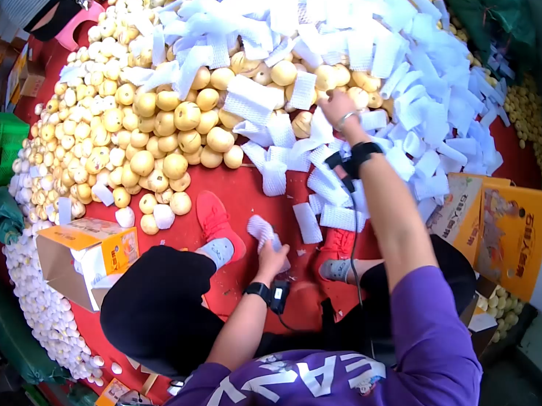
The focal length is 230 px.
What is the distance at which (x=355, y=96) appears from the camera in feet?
1.695

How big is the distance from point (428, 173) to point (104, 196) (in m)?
1.067

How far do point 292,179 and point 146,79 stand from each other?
0.502 m

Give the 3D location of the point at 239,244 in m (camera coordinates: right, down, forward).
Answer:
(-0.089, 0.120, 0.636)

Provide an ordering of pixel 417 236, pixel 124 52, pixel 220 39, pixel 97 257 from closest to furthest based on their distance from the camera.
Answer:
pixel 417 236
pixel 220 39
pixel 97 257
pixel 124 52

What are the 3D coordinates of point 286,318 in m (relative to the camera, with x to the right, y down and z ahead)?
(0.037, 0.278, 0.493)

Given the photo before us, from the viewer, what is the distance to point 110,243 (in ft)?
1.769

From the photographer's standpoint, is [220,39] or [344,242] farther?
[344,242]

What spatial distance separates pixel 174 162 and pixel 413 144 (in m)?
0.658

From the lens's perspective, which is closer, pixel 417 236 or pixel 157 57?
pixel 417 236

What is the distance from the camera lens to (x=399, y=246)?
0.875 ft

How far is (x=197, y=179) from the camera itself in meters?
0.661

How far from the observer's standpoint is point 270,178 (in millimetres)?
569

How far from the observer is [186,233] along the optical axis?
26.83 inches

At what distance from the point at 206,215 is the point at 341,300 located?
0.525 meters

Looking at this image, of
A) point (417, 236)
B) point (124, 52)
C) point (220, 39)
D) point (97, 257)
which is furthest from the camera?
point (124, 52)

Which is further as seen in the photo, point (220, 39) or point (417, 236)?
point (220, 39)

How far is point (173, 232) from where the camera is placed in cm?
67.6

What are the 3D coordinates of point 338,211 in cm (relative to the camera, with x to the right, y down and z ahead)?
(18.2, 2.3, 58.9)

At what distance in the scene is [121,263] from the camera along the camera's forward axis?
1.935ft

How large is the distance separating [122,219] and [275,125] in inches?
22.94

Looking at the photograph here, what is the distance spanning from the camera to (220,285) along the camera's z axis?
2.300 ft

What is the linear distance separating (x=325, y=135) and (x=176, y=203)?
46.1cm
